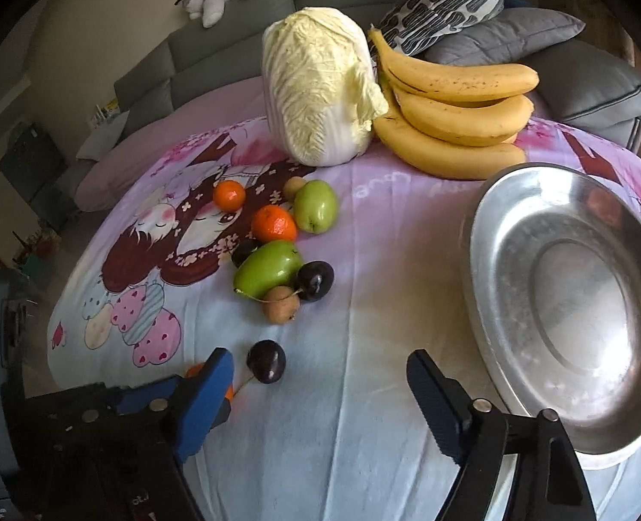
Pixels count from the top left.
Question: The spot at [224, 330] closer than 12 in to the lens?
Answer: Yes.

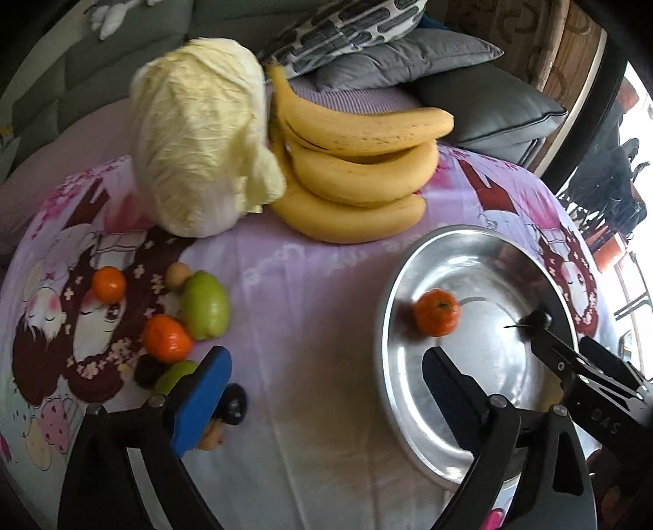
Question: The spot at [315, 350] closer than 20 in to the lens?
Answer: Yes.

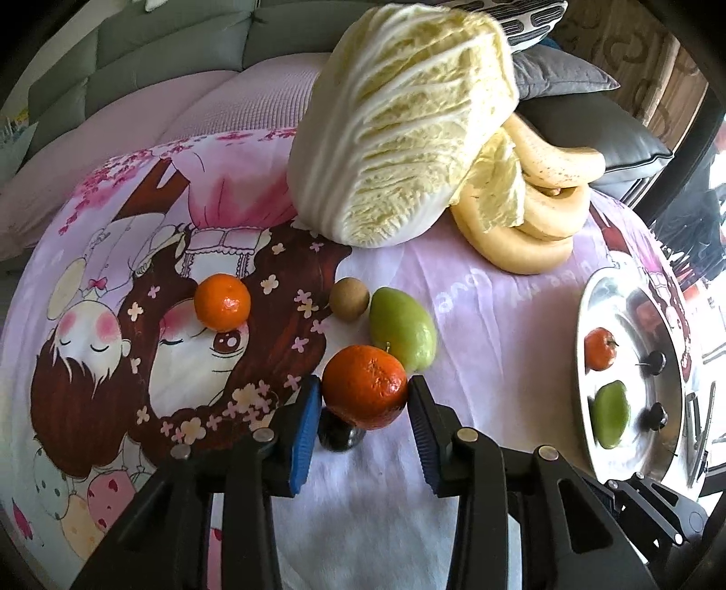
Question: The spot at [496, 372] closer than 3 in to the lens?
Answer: No.

